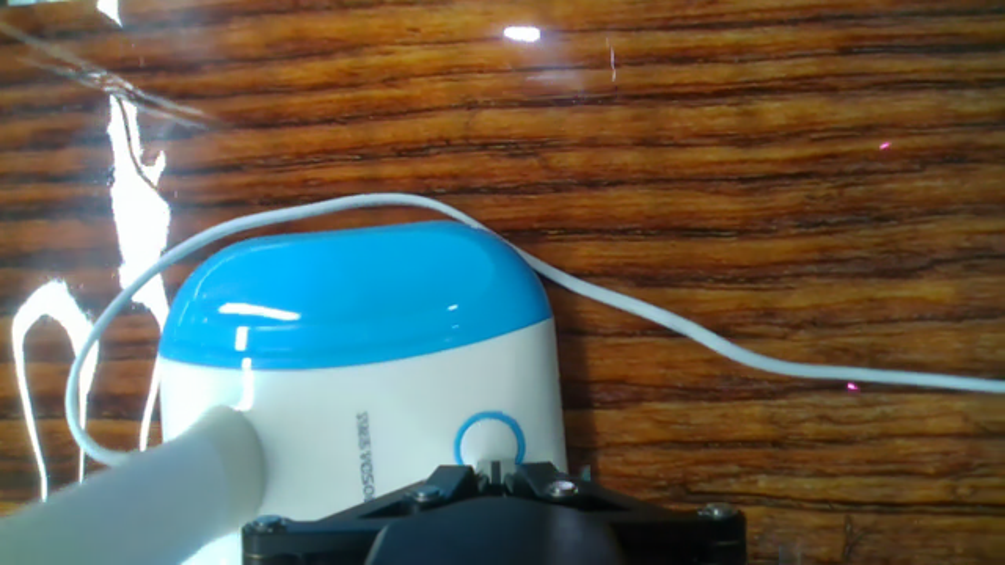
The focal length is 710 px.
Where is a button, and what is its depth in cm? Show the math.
Position in the image: (490, 433)
Edge pixels: (456, 437), (523, 437)
Size in the image = 523 − 456 = 67 px
Actual size ≈ 2.5 cm
Depth = focal length × actual size ÷ size in the image = 710 × 2.5 ÷ 67 = 26.5 cm
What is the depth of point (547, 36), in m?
0.290
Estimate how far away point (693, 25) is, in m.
0.287
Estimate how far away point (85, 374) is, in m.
0.301
